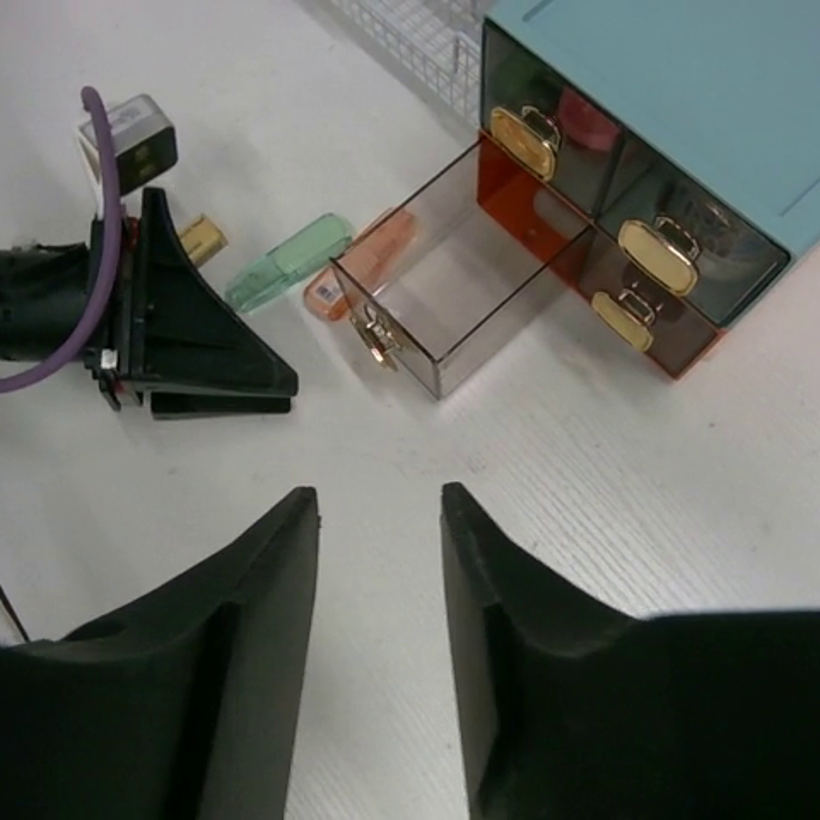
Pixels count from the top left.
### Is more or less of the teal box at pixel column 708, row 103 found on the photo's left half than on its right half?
Less

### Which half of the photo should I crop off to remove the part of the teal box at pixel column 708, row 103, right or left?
Right

